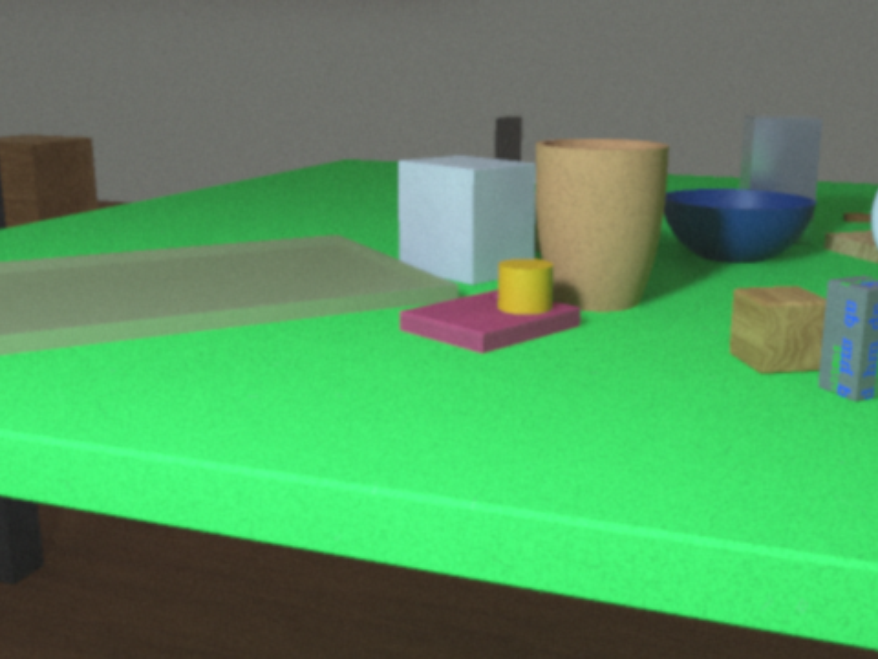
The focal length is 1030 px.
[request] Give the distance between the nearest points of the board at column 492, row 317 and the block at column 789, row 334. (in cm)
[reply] Around 9.1 centimetres.
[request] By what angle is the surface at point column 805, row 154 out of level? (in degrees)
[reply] Around 90 degrees.
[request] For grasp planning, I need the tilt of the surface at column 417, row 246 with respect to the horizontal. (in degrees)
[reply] Around 90 degrees.
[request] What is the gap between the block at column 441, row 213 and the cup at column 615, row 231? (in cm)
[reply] Around 4.7 centimetres.
